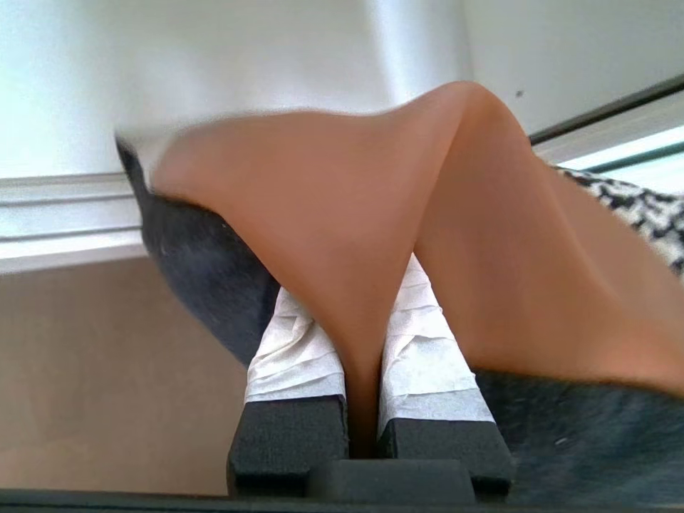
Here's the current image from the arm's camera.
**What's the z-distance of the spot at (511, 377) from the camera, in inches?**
Approximately 4.9 inches.

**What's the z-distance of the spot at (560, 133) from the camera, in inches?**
Approximately 25.6 inches.

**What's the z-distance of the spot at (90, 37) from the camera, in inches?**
Approximately 21.3 inches.

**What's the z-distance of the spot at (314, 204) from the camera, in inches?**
Approximately 4.1 inches.

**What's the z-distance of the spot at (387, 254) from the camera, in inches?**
Approximately 4.0 inches.

